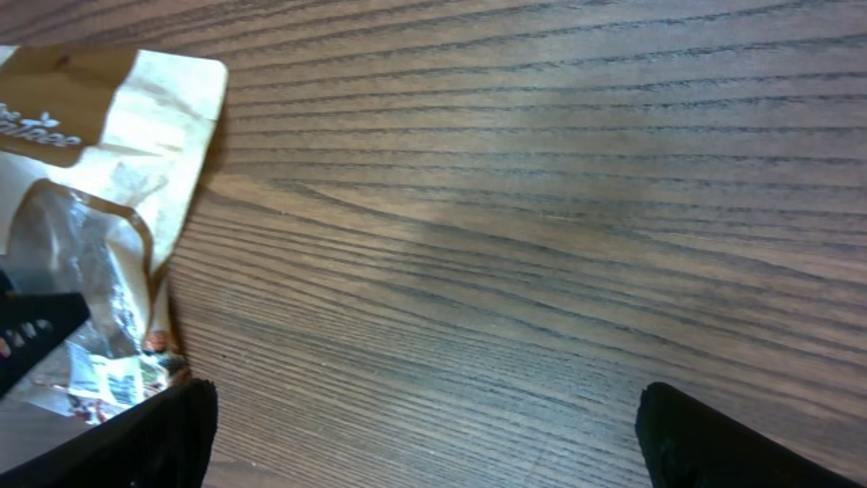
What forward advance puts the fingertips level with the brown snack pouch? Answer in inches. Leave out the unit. 6.0
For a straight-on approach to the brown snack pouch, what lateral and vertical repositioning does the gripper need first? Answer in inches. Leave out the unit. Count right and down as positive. [-6.3, -1.6]
